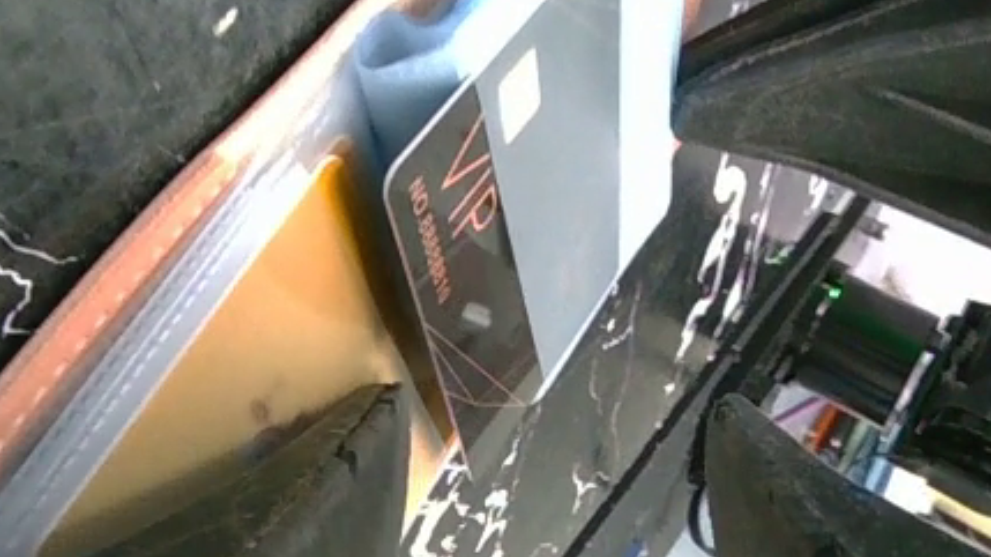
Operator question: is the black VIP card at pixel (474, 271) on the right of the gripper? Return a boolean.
false

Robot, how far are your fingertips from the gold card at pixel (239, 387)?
49 millimeters

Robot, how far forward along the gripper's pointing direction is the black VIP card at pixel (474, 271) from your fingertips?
13 millimeters

